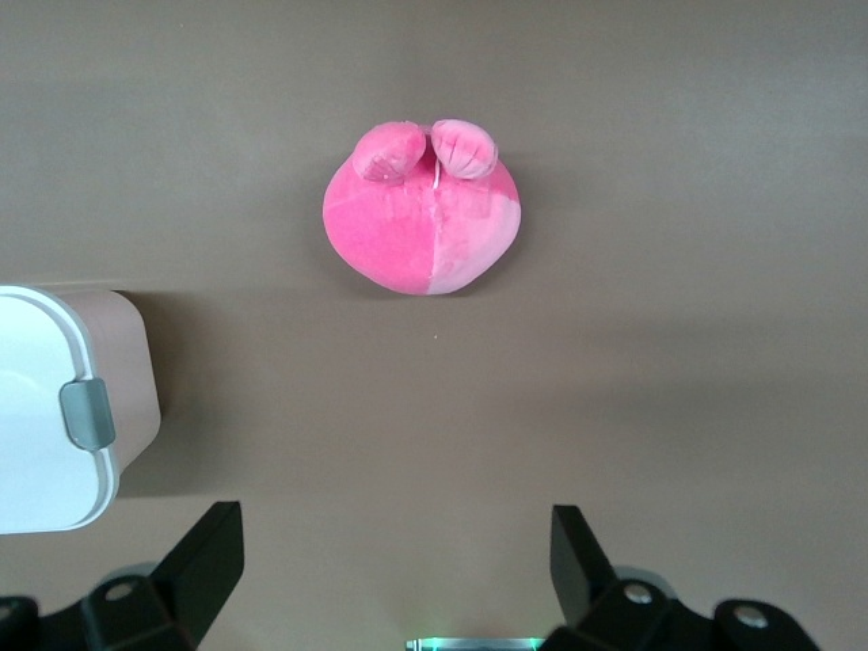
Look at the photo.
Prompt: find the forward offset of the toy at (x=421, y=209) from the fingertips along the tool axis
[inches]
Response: 11.7in from the fingertips.

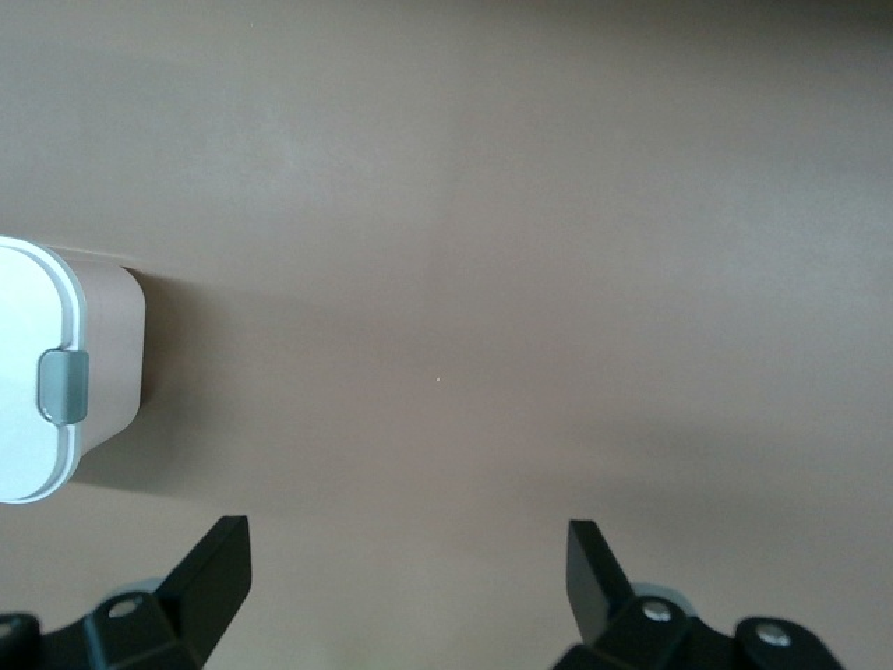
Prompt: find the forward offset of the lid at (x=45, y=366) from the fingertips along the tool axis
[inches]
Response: 11.0in from the fingertips.

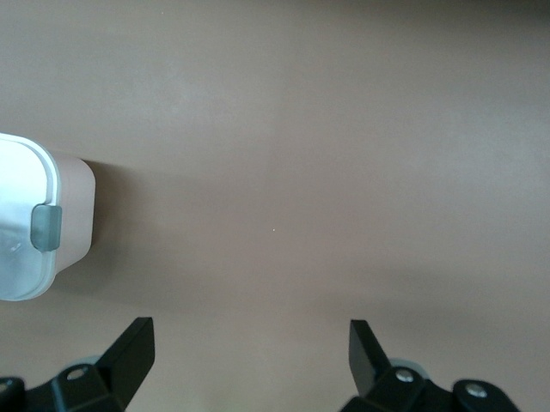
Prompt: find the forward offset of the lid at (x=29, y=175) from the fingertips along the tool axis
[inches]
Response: 11.4in from the fingertips.

